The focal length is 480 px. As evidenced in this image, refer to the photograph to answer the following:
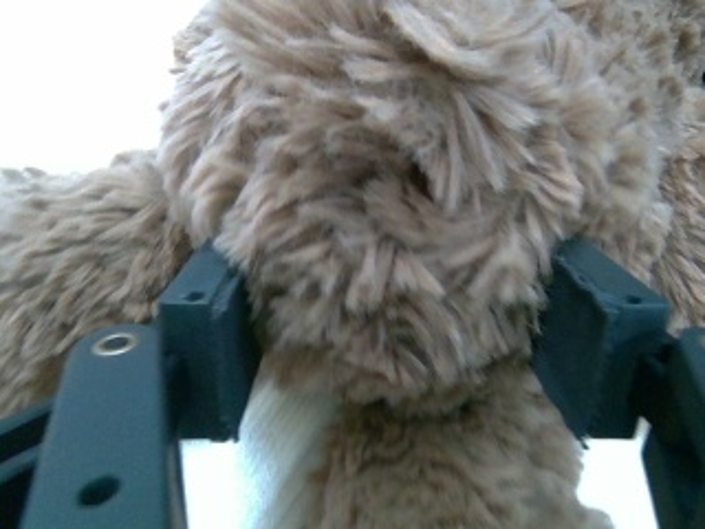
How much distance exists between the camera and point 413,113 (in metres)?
0.082

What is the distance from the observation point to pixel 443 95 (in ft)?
0.273

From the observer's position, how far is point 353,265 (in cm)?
8.3

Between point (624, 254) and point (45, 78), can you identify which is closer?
point (624, 254)

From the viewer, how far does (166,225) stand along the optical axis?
108mm

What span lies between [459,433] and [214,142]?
0.238ft

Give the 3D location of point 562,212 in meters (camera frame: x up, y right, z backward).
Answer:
(0.009, 0.038, -0.086)

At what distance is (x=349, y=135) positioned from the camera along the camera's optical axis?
0.271 ft

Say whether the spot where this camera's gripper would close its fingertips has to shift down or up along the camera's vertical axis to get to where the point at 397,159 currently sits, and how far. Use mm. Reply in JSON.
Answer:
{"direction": "up", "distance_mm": 20}

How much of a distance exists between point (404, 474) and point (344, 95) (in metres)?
0.070

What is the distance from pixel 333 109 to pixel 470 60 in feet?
0.082

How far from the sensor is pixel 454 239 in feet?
0.272

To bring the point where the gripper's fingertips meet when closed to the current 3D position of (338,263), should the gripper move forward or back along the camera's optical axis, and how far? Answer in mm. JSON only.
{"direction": "back", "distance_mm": 29}

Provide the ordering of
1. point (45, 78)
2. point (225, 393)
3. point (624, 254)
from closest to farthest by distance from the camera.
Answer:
point (225, 393)
point (624, 254)
point (45, 78)

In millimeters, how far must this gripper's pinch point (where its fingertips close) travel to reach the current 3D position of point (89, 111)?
195

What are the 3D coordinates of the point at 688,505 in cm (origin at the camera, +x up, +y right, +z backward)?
(-3.2, 4.4, -6.2)

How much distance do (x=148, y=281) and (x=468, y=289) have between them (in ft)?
0.224

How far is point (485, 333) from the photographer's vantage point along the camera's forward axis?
84 mm

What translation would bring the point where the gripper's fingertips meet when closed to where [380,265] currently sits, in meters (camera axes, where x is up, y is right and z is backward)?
(0.002, -0.007, 0.029)

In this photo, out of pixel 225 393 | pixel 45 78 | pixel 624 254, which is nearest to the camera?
pixel 225 393

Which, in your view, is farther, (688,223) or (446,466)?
(688,223)

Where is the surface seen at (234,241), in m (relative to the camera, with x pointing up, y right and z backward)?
(0.004, -0.021, -0.086)

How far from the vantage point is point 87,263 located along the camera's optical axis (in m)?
0.102

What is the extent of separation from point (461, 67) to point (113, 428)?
0.076 meters

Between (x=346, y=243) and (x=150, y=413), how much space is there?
40 millimetres

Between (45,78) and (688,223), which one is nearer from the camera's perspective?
(688,223)

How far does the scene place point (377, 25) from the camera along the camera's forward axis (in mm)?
85
